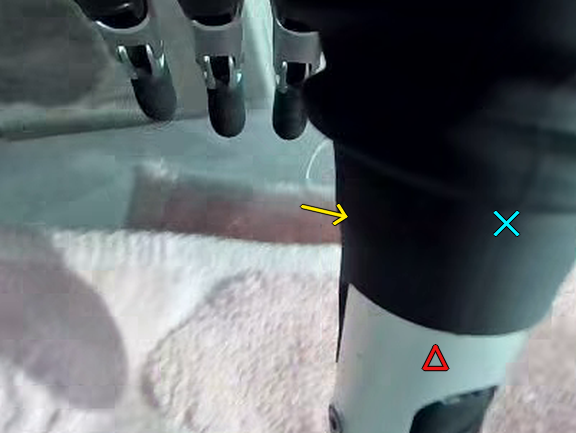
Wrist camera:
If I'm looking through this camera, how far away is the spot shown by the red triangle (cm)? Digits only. 7.3
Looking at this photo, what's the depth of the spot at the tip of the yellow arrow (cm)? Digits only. 7.4
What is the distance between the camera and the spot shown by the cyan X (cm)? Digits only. 5.9
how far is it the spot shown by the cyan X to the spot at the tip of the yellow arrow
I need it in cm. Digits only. 2.5
